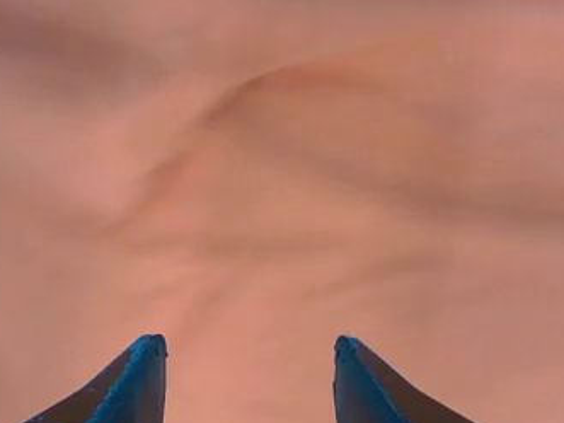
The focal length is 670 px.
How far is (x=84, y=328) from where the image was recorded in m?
0.28

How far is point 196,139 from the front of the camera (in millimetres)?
265

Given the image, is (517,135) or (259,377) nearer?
(517,135)

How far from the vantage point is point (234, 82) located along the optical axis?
0.26 metres

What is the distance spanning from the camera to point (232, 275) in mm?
270

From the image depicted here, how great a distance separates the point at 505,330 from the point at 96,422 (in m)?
0.20

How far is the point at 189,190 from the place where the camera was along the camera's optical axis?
270 mm

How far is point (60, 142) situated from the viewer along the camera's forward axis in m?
0.28

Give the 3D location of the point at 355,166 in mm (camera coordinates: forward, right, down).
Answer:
(260, 28, -17)

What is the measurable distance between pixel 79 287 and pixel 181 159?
0.237 ft

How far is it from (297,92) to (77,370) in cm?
15.1

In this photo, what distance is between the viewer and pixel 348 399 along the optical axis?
0.13m

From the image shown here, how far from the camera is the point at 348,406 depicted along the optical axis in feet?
0.41

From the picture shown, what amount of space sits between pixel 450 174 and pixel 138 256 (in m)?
0.13

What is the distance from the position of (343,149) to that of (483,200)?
0.182 feet

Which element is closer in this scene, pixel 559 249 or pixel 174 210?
pixel 559 249

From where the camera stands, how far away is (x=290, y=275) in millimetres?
266

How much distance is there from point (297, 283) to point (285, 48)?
0.299 feet

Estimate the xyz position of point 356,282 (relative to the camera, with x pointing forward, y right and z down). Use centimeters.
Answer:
(26.2, 2.9, 2.8)

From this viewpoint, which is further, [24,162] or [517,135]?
[24,162]

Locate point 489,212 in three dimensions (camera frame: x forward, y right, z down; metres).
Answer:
(0.252, 0.077, 0.001)
